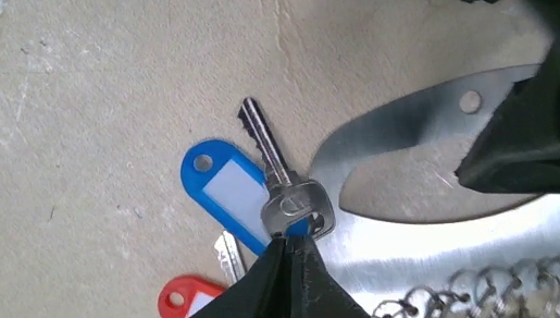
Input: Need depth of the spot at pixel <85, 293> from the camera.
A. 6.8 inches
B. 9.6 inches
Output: A. 6.8 inches
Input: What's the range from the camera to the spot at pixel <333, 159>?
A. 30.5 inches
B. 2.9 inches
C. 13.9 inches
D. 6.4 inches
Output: D. 6.4 inches
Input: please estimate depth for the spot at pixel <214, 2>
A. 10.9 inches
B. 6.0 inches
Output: B. 6.0 inches
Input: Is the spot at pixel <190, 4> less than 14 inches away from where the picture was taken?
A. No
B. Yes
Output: B. Yes
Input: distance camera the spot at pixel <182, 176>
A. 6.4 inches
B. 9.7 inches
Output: A. 6.4 inches
